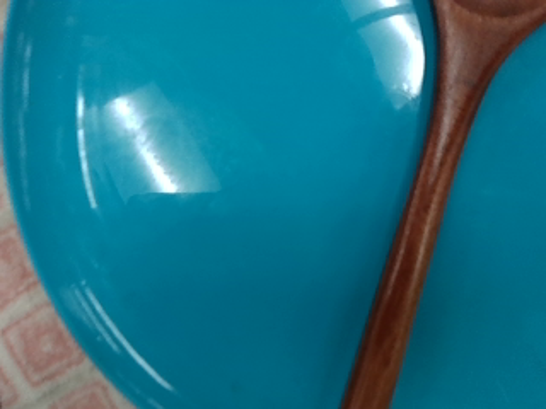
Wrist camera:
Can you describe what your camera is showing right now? A close-up of a glossy blue plate with a dark brown wooden spoon lying across it, on a surface with a pink and off-white pattern.
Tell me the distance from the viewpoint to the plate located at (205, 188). The plate located at (205, 188) sits about 122 mm away.
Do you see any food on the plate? No, there isn't any.
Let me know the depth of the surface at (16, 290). Close to 134 mm.
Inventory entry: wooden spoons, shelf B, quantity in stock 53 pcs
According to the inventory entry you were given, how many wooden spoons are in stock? 53 pcs
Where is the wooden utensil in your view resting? It is resting on the blue plate.
